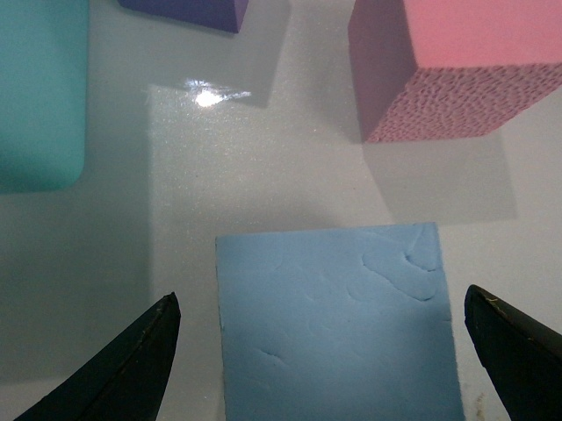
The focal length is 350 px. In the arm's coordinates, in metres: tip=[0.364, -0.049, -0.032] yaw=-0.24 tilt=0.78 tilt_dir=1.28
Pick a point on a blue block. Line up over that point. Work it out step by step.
Blue block: pixel (336, 315)
Going straight down, the gripper lands at: (311, 289)
Gap right in the image: about 0.005 m
Gap up in the image: about -0.007 m
Image right, in the arm's axes = (cos(yaw), sin(yaw)) = (cos(-0.24), sin(-0.24)) = (0.971, -0.238)
Image up, in the arm's axes = (-sin(yaw), cos(yaw)) = (0.238, 0.971)
Move = gap right * image right + gap up * image up = 0.005 * (0.971, -0.238) + (-0.007) * (0.238, 0.971) = (0.003, -0.008) m
New position = tip + move = (0.364, -0.049) + (0.003, -0.008) = (0.367, -0.057) m
Distance to move = sqrt(0.003^2 + (-0.008)^2) = 0.009 m
Already lined up (within 0.02 m)? 0.009 < 0.02, so yes
